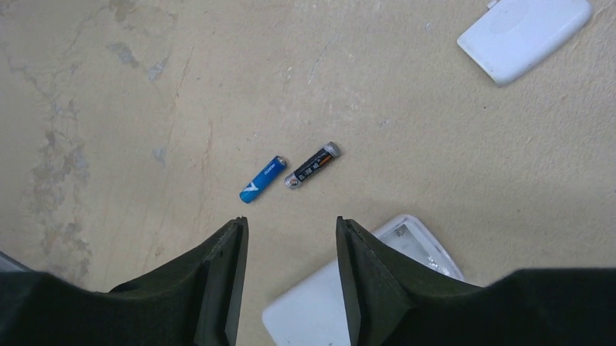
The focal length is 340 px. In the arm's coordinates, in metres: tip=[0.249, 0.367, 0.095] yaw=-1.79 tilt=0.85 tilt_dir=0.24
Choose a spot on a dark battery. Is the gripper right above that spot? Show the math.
Dark battery: pixel (328, 153)
Going straight down, the gripper lands at: (349, 196)
Error right in the picture ~ -0.011 m
Error up in the picture ~ 0.027 m
Picture right, in the arm's axes = (cos(yaw), sin(yaw)) = (cos(-1.79), sin(-1.79)) = (-0.217, -0.976)
Picture up, in the arm's axes = (-sin(yaw), cos(yaw)) = (0.976, -0.217)
Move = error right * picture right + error up * picture up = -0.011 * (-0.217, -0.976) + 0.027 * (0.976, -0.217) = (0.029, 0.005) m
Target = tip + move = (0.249, 0.367) + (0.029, 0.005) = (0.278, 0.372) m
Length of the move = sqrt(0.029**2 + 0.005**2) = 0.029 m
Lined up (within 0.02 m)? 0.029 >= 0.02, so no
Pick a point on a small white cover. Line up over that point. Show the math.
Small white cover: pixel (527, 25)
Going straight down, the gripper lands at: (349, 196)
Error right in the picture ~ 0.092 m
Error up in the picture ~ 0.092 m
Picture right, in the arm's axes = (cos(yaw), sin(yaw)) = (cos(-1.79), sin(-1.79)) = (-0.217, -0.976)
Picture up, in the arm's axes = (-sin(yaw), cos(yaw)) = (0.976, -0.217)
Move = error right * picture right + error up * picture up = 0.092 * (-0.217, -0.976) + 0.092 * (0.976, -0.217) = (0.070, -0.110) m
Target = tip + move = (0.249, 0.367) + (0.070, -0.110) = (0.319, 0.257) m
Length of the move = sqrt(0.070**2 + (-0.110)**2) = 0.130 m
Lined up already (within 0.02 m)? 0.130 >= 0.02, so no
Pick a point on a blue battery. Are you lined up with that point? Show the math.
Blue battery: pixel (270, 171)
Going straight down, the gripper lands at: (349, 196)
Error right in the picture ~ -0.053 m
Error up in the picture ~ 0.015 m
Picture right, in the arm's axes = (cos(yaw), sin(yaw)) = (cos(-1.79), sin(-1.79)) = (-0.217, -0.976)
Picture up, in the arm's axes = (-sin(yaw), cos(yaw)) = (0.976, -0.217)
Move = error right * picture right + error up * picture up = -0.053 * (-0.217, -0.976) + 0.015 * (0.976, -0.217) = (0.026, 0.048) m
Target = tip + move = (0.249, 0.367) + (0.026, 0.048) = (0.275, 0.415) m
Length of the move = sqrt(0.026**2 + 0.048**2) = 0.055 m
Lined up (within 0.02 m)? 0.055 >= 0.02, so no
